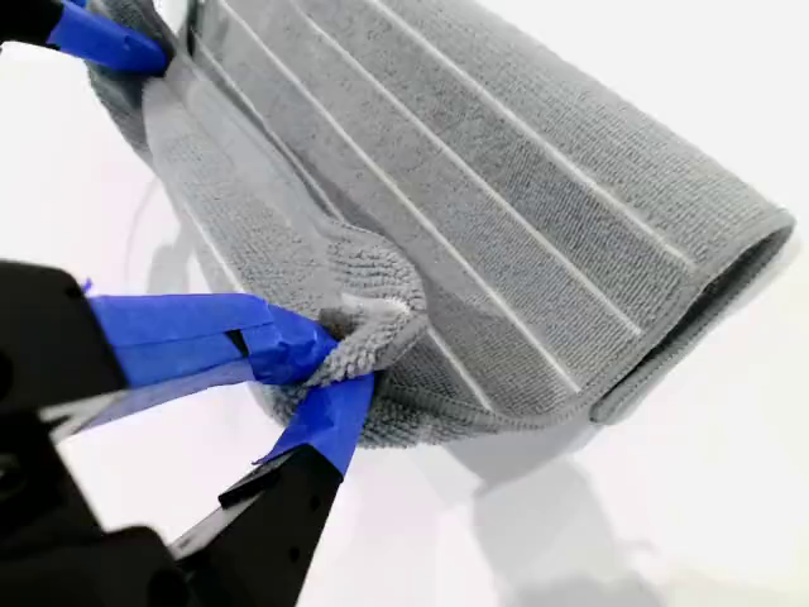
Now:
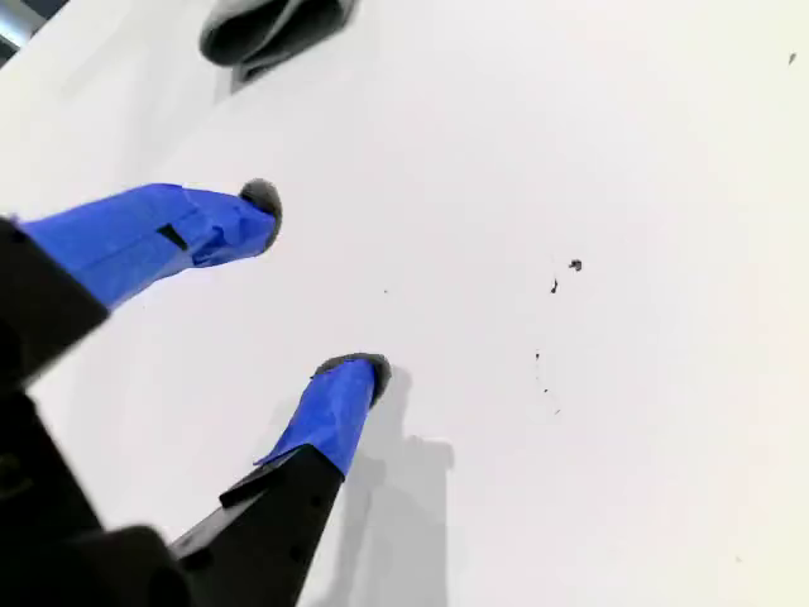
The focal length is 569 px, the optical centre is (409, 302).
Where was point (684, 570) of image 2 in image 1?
out of view
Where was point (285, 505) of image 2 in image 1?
on the gripper
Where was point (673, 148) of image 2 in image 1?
out of view
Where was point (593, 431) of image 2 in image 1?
out of view
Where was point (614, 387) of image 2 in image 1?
out of view
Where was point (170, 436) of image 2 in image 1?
[402, 564]
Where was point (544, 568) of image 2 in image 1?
out of view
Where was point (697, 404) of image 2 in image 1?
out of view
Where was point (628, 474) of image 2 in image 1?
out of view
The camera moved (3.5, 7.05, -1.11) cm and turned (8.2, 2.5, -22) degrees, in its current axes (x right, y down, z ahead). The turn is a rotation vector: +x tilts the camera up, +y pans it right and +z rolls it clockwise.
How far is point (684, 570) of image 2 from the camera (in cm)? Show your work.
Same point in image 1: out of view, so can't triangulate
Depth by eye ≈ 12.3 cm
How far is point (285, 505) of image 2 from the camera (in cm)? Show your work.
Same point in image 1: it moves with the camera, so can't triangulate
Depth by eye ≈ 8.9 cm
